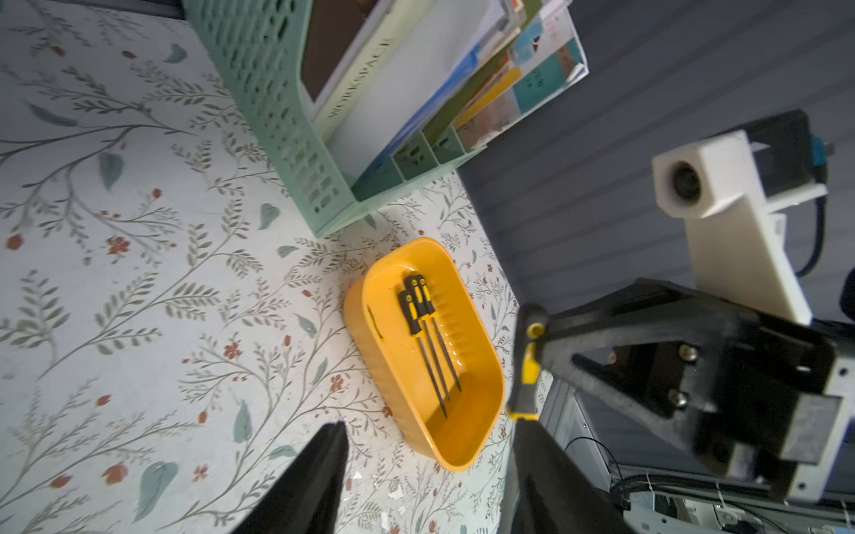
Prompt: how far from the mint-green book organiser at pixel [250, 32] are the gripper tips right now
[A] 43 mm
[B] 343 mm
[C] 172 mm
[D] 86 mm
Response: B

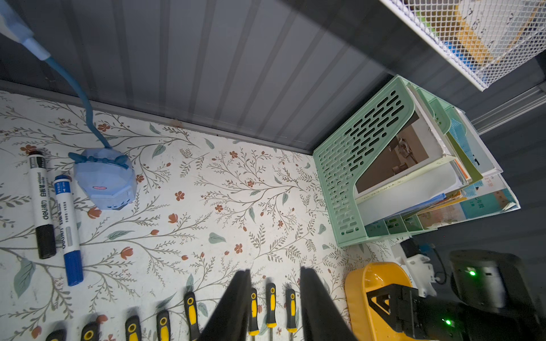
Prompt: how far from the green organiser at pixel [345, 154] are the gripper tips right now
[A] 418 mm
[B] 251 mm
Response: A

